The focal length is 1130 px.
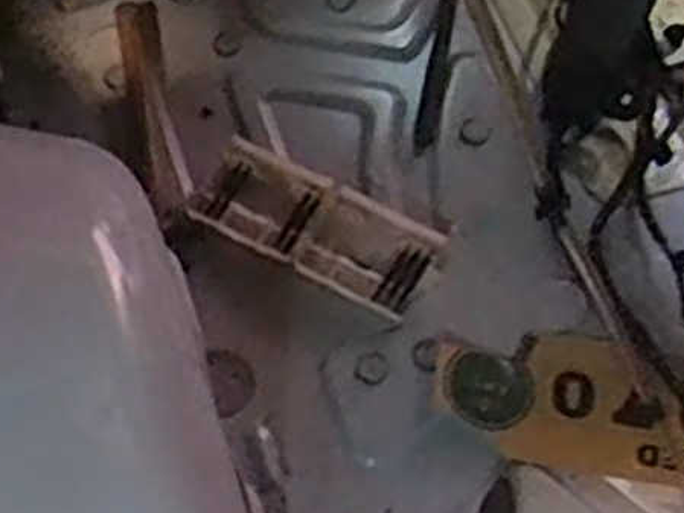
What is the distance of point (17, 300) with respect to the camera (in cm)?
54.6

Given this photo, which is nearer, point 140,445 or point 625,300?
point 140,445

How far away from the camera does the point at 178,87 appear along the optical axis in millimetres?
1024

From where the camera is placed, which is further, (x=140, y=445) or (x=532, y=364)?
(x=532, y=364)

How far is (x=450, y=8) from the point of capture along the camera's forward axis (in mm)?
1053

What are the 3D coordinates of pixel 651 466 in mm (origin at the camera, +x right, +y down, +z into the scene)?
(230, 159, 868)

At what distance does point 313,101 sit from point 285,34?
9.9 cm

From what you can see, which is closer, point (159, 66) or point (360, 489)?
point (360, 489)

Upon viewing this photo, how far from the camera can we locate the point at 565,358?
2.967ft

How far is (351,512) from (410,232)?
0.24 metres

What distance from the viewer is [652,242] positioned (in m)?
0.96

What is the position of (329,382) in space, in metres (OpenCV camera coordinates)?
(-0.011, 0.102, 0.914)

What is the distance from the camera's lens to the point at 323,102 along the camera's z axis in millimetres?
1016

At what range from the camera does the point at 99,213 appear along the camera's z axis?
61.1cm

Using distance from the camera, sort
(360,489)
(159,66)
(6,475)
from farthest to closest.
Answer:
(159,66)
(360,489)
(6,475)

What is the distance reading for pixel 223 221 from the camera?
3.168 ft

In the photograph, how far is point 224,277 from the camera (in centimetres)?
95.0

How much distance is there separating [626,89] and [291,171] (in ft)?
0.95

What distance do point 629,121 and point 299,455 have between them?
401mm

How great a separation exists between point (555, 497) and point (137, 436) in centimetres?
43.8

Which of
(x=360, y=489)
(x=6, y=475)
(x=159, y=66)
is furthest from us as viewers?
(x=159, y=66)

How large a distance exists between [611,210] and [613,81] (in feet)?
0.36

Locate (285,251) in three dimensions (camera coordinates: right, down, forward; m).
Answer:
(-0.049, -0.004, 0.953)
